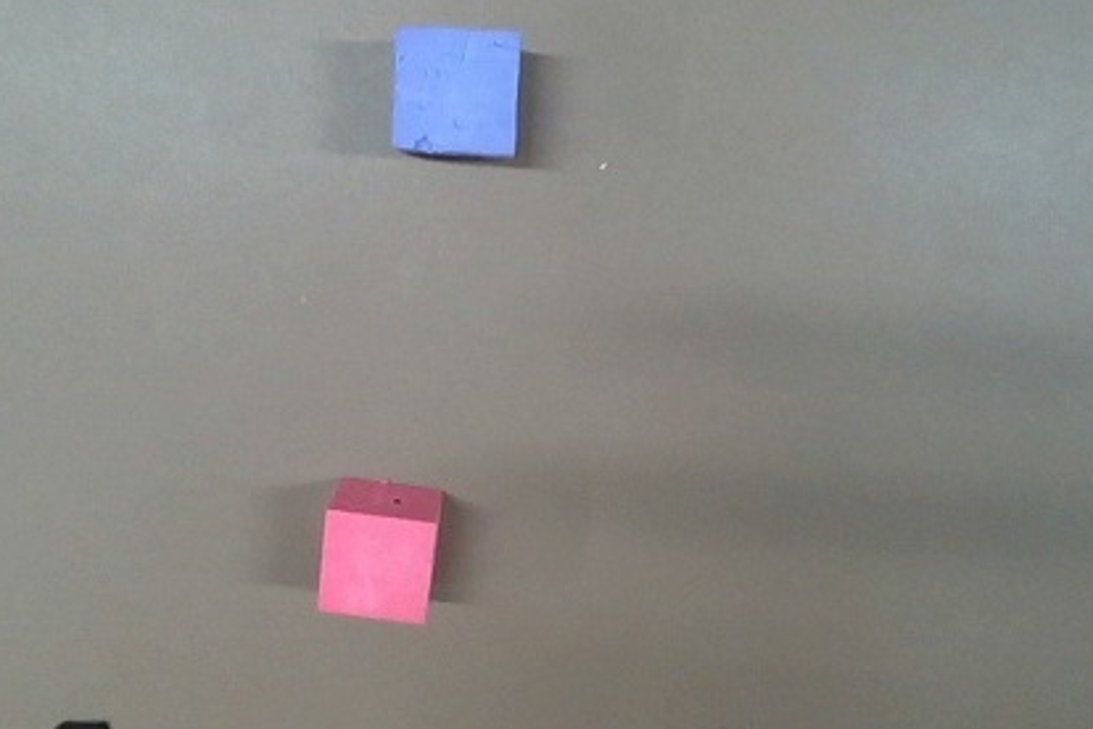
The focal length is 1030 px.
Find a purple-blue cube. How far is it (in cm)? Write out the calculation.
Pixel: (458, 75)
Endpoints: (454, 154), (459, 29)
Size in pixels = sqrt((459 - 454)^2 + (154 - 29)^2) = 125 px
Actual size: about 5.9 cm
Depth = focal length * actual size / size in pixels = 1030 * 5.9 / 125 = 48.6 cm
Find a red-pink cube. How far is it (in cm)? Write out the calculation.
Pixel: (381, 524)
Endpoints: (370, 615), (388, 482)
Size in pixels = sqrt((388 - 370)^2 + (615 - 482)^2) = 134 px
Actual size: about 7.7 cm
Depth = focal length * actual size / size in pixels = 1030 * 7.7 / 134 = 59.2 cm
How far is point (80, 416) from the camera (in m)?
0.600
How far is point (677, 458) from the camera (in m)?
0.602
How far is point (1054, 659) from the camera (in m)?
0.625
